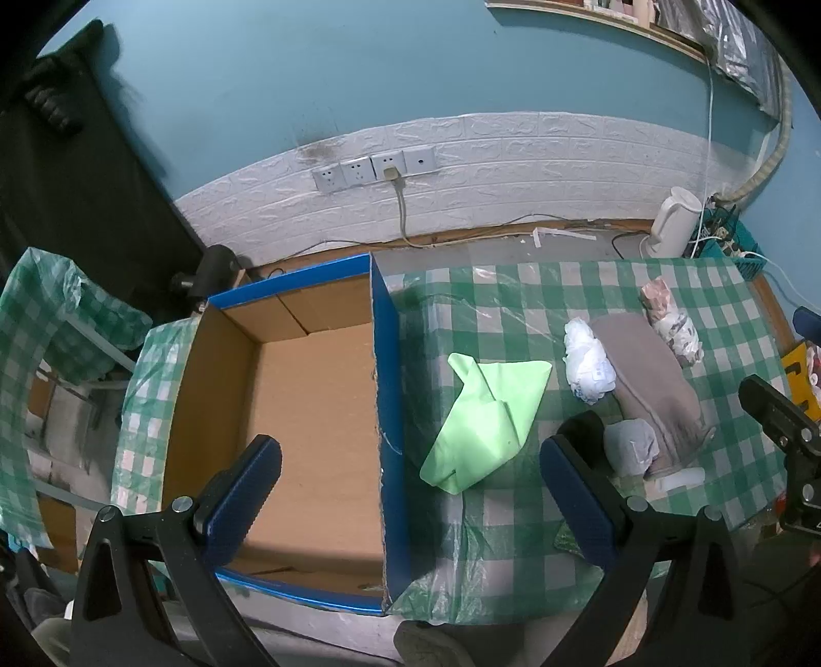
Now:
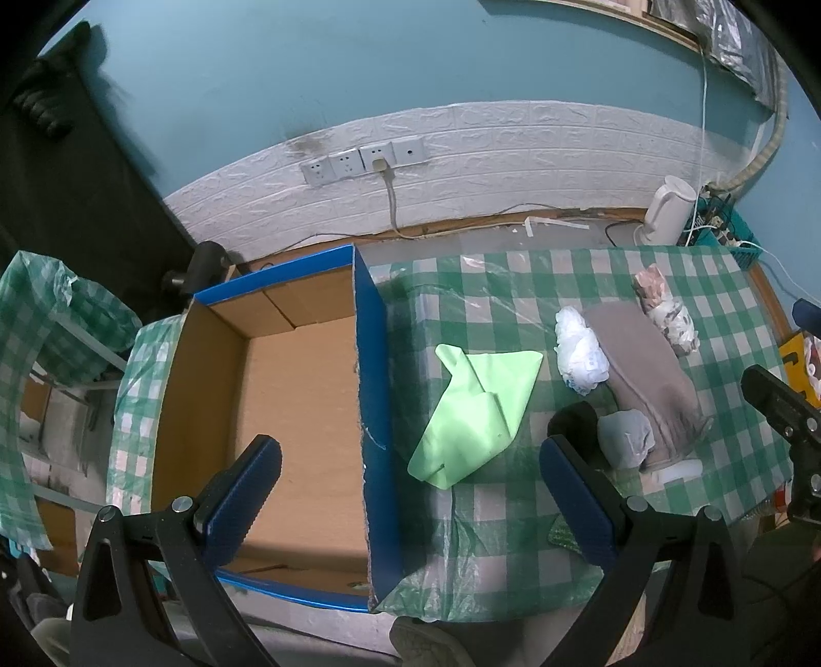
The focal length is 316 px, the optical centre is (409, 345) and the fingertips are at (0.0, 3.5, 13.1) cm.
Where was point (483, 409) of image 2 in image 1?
[493, 416]
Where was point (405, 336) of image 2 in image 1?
[417, 345]
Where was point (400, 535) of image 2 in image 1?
[410, 539]
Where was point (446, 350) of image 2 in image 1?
[458, 359]
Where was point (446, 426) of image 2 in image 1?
[457, 433]
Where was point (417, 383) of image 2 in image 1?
[429, 390]
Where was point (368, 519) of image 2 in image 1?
[385, 522]
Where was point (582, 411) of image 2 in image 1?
[588, 420]
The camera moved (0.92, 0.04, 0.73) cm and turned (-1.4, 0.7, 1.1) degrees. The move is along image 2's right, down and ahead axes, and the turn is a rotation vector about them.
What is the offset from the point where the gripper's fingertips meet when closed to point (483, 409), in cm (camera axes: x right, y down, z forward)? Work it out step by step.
In image 1: (493, 416)
Lens distortion: small
Without the rotation = (493, 416) rotated by (1.4, -0.7, -1.1) degrees = (490, 406)
Shift in x = 490 − 483 = 7 px, too small to triangulate
Depth ≈ 28.7 cm
Right of the camera ≈ 7.0 cm
Down from the camera ≈ 6.0 cm
Offset = (right, down, depth) − fingertips = (7.0, 6.0, 28.7) − (0.0, 3.5, 13.1) = (7.0, 2.5, 15.6) cm
Would closing now pinch that exact spot? no
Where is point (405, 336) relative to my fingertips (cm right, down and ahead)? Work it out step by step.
In image 1: (417, 345)
Lens distortion: small
Without the rotation = (417, 345) rotated by (1.4, -0.7, -1.1) degrees = (413, 337)
Shift in x = 413 − 405 = 8 px, too small to triangulate
Depth ≈ 35.9 cm
Right of the camera = (x − centre x) × depth / focal length = (405 − 409) × 35.9 / 316 = -0.5 cm
Down from the camera = (y − centre y) × depth / focal length = (336 − 345) × 35.9 / 316 = -1.0 cm
Offset = (right, down, depth) − fingertips = (-0.5, -1.0, 35.9) − (0.0, 3.5, 13.1) = (-0.5, -4.5, 22.8) cm
Would closing now pinch that exact spot? no
